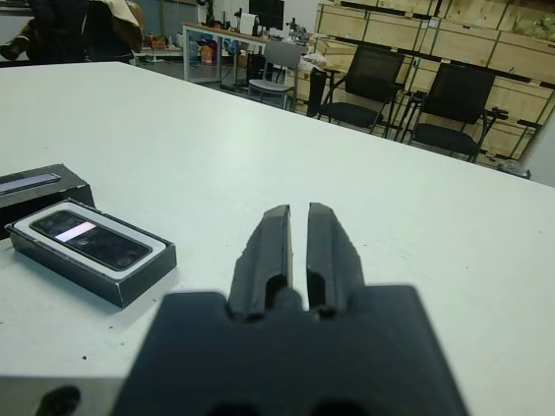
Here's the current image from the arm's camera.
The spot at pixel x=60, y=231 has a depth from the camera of 20.9 cm.
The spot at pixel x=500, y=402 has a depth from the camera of 15.8 cm.
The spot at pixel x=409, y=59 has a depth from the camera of 253.8 cm.
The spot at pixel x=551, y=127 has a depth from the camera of 206.4 cm.
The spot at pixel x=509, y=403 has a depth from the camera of 15.8 cm.
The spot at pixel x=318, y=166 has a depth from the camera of 43.3 cm.
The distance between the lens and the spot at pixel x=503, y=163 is 228.5 cm.
